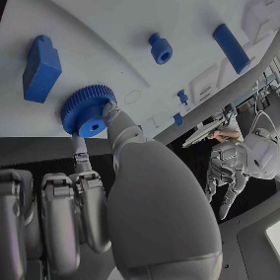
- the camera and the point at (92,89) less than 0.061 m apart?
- no
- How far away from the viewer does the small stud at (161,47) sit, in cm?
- approx. 7.9 cm
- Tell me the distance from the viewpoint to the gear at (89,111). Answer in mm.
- approx. 114 mm
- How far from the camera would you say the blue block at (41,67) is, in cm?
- approx. 4.6 cm
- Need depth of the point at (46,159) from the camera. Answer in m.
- approx. 0.179 m
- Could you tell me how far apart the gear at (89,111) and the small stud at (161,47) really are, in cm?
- approx. 7.3 cm
